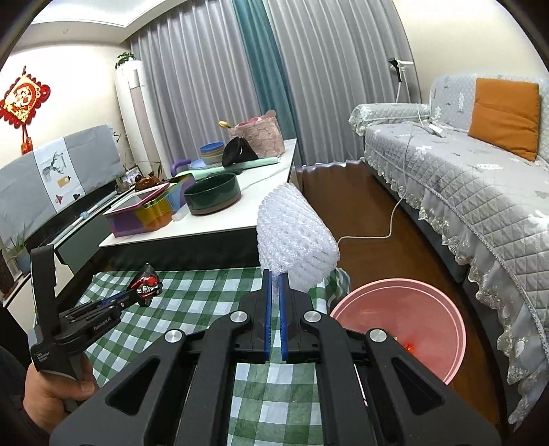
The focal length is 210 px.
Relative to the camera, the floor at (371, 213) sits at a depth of 108.0 cm.
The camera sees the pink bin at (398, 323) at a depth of 37.0 cm.
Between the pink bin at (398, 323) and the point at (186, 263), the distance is 50.1 cm.
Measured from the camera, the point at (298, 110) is 184.3 cm away.
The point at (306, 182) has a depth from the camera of 177.1 cm.
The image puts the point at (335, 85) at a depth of 167.2 cm.
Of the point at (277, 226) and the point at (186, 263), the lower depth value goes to the point at (277, 226).
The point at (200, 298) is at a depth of 37.8 cm.
